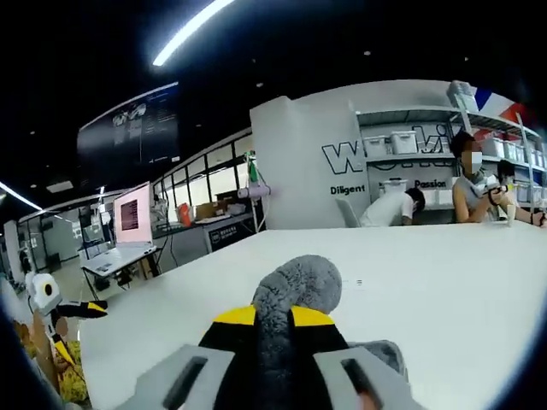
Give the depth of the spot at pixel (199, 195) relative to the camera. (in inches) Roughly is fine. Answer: 184 inches or so.
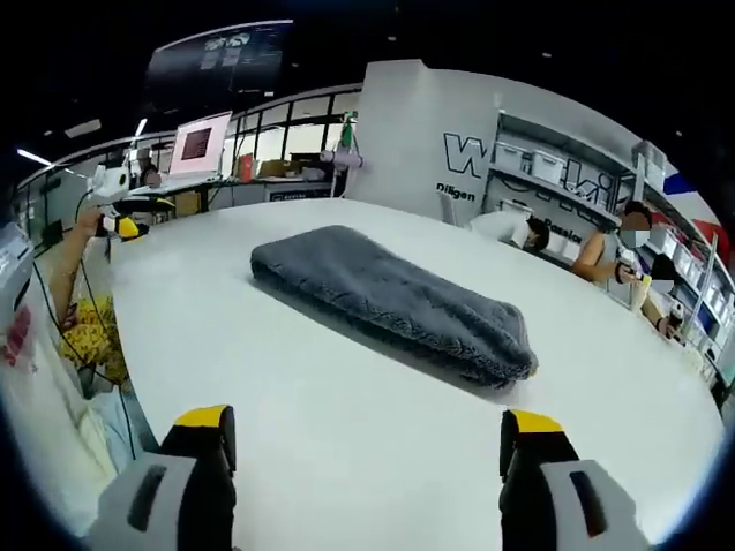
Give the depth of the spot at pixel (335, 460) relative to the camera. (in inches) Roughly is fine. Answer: 5 inches or so.
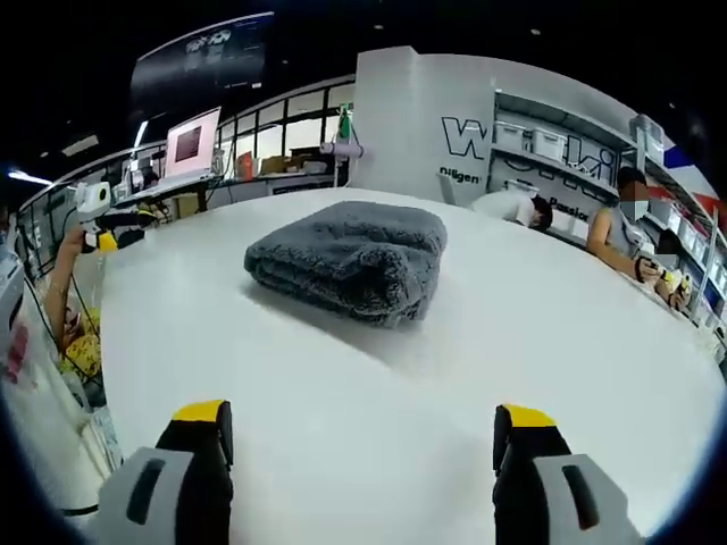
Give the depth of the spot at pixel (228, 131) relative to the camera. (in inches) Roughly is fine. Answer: 170 inches or so.
